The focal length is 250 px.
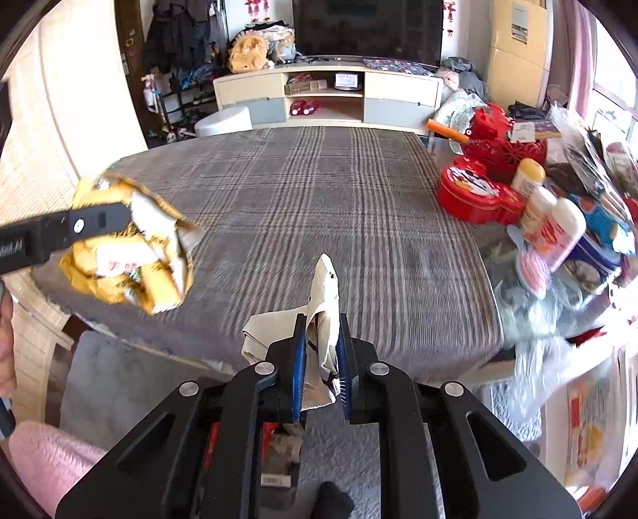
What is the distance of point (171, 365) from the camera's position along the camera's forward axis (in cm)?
55.5

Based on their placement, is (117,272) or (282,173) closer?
(117,272)

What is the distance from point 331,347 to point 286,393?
32 millimetres

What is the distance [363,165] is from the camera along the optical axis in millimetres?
412

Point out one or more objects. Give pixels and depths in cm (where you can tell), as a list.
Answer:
- grey rug [111,383]
- red tin [474,196]: 28.8 cm
- grey plaid cloth [339,208]: 33.5 cm
- cream paper scrap [323,307]: 10.2 cm
- bin [278,458]: 36.3 cm
- red basket [502,147]: 30.7 cm

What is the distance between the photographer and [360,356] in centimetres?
8.5

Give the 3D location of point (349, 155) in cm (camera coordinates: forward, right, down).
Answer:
(43.9, 6.0, -20.4)

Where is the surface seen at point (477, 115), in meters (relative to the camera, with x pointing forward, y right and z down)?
(0.360, 0.329, -0.303)

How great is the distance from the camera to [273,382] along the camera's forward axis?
7.2 centimetres

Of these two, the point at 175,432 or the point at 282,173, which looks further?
the point at 282,173

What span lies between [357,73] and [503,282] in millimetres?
1503

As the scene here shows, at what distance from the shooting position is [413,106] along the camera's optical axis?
123.4cm

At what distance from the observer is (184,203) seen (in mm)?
372

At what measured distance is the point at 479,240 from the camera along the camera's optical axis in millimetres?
287

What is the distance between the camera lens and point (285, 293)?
0.252 m

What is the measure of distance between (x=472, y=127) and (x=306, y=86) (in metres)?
1.344

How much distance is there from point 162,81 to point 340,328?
2589mm

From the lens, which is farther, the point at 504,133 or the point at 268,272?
the point at 504,133
